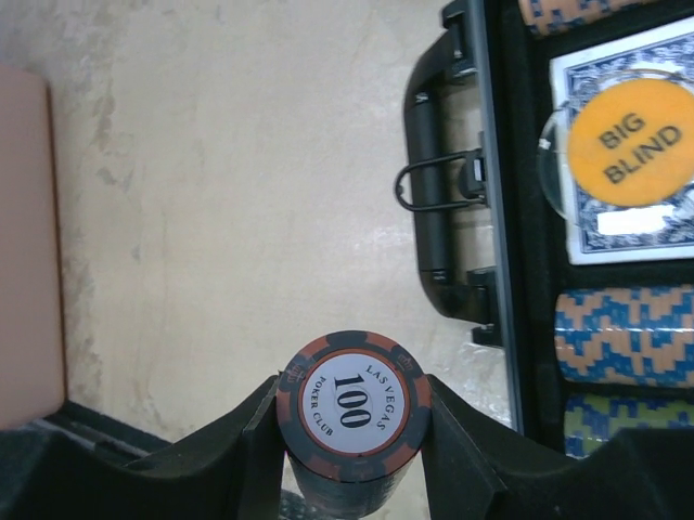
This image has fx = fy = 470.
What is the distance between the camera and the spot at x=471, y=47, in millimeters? Close to 200 millimeters.
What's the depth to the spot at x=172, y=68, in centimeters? I'd estimate 41.4 centimeters.
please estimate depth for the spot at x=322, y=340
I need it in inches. It's about 5.0 inches away.
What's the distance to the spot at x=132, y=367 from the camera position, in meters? It's about 0.484 meters away.
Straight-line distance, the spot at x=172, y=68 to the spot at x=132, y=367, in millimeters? Somewhere around 293 millimeters.
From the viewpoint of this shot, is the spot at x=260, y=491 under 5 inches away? yes
